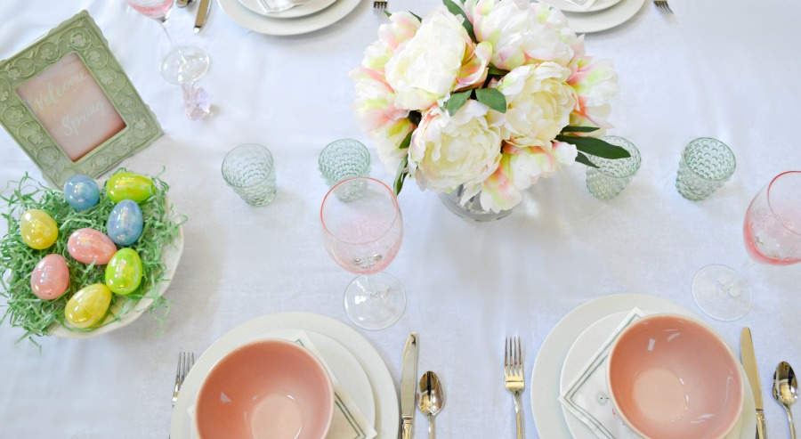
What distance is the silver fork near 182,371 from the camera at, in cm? 86.9 cm.
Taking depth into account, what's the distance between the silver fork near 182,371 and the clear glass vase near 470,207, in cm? 39.0 cm.
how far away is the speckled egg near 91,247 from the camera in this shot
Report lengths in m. 0.877 m.
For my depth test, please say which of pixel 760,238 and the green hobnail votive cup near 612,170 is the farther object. The green hobnail votive cup near 612,170.
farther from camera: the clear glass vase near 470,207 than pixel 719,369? Yes.
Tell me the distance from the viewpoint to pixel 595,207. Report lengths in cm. 96.0 cm.
